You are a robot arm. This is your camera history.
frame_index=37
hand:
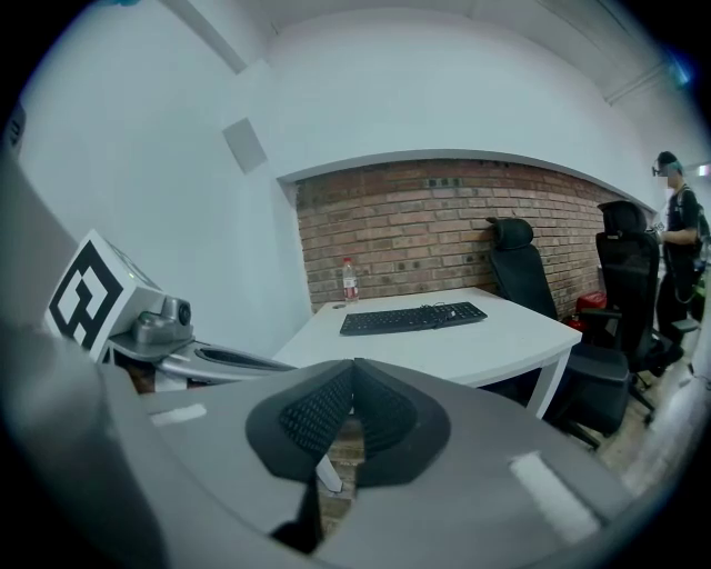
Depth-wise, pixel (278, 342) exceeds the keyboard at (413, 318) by 228mm.
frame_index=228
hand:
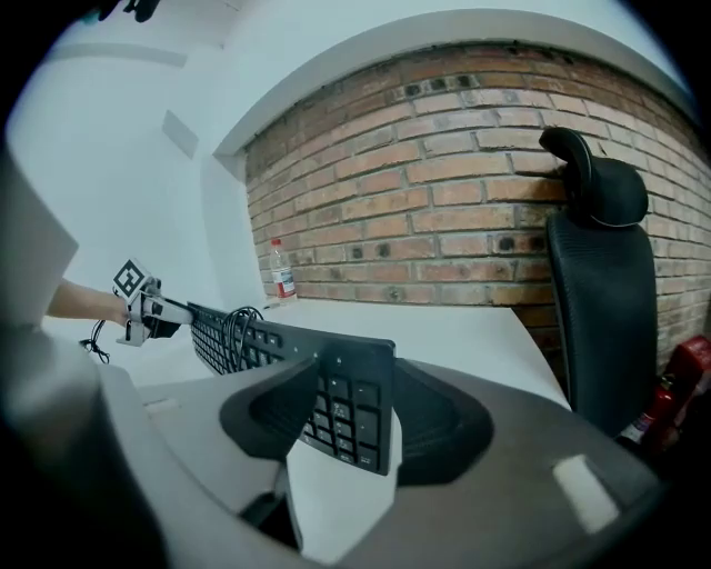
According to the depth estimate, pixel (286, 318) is 457mm from the camera.
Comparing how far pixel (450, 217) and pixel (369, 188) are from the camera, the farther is pixel (369, 188).
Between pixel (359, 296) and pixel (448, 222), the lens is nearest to pixel (448, 222).
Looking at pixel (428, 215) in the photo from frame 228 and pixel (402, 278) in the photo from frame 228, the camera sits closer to pixel (428, 215) in the photo from frame 228.
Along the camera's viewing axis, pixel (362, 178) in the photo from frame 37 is 793mm out.
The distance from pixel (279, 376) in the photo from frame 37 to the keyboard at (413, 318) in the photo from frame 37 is 477mm.
